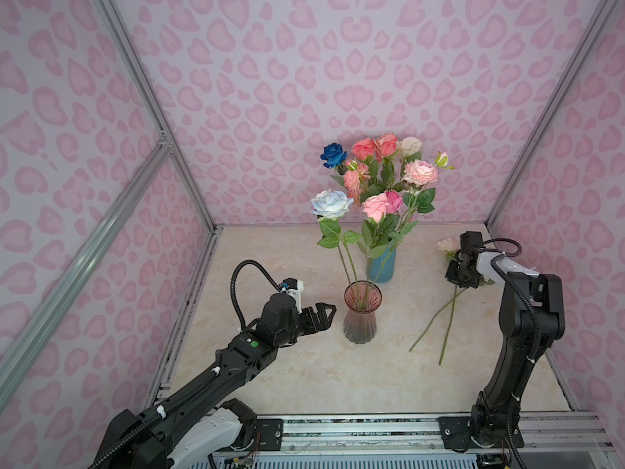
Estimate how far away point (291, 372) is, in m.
0.854
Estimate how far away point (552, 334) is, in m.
0.542
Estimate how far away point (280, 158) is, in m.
1.036
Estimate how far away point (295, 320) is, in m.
0.698
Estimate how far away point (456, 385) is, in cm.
83.1
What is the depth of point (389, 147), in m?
0.793
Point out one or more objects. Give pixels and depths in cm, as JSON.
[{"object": "pink carnation spray stem", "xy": [353, 178], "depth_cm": 76.3}, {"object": "red ribbed glass vase", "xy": [362, 298], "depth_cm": 82.2}, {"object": "blue artificial rose", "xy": [334, 155], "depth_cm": 79.3}, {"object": "coral pink artificial rose", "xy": [362, 148], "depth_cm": 81.4}]
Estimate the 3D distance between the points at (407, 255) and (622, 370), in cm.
65.8
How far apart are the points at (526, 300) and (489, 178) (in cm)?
72.3
